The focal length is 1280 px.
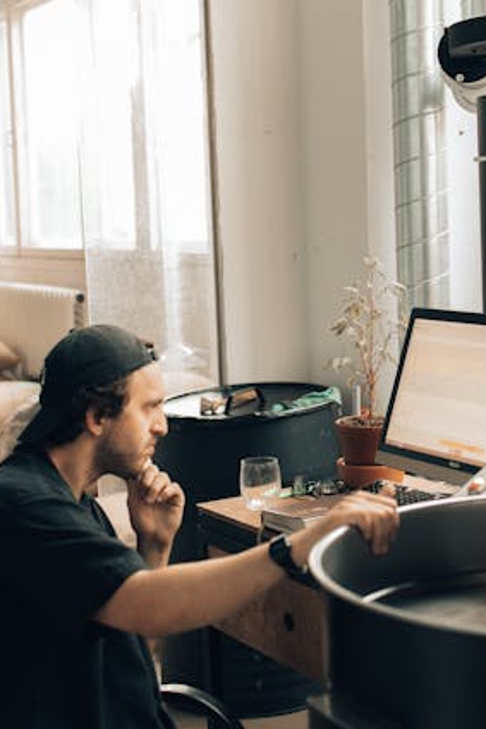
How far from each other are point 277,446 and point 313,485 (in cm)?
77

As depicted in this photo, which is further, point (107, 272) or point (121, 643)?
point (107, 272)

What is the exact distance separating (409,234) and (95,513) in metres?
1.97

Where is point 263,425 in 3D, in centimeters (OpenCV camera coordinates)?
(6, 16, 346)

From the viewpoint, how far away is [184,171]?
4.24m

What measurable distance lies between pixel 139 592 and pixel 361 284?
243 centimetres

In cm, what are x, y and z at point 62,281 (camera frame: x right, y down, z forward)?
(-92, -43, 656)

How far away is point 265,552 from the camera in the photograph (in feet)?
5.71

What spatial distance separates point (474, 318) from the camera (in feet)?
8.26

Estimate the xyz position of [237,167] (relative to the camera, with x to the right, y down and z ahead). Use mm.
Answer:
(-17, -656, 4253)

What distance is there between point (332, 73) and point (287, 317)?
84cm

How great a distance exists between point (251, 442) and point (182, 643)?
1.87ft

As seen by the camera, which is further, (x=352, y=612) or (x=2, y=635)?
(x=2, y=635)

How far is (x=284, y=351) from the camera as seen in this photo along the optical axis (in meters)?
4.38

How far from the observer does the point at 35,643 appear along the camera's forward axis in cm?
178

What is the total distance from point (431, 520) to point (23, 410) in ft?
6.47

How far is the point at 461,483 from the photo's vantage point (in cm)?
242

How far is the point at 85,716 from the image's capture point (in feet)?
5.97

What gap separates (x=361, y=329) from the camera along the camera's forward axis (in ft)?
10.4

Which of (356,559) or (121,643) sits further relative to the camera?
(121,643)

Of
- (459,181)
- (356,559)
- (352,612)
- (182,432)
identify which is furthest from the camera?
(459,181)

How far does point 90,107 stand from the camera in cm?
419

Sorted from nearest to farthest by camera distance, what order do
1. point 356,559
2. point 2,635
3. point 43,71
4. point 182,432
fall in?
point 356,559 → point 2,635 → point 182,432 → point 43,71
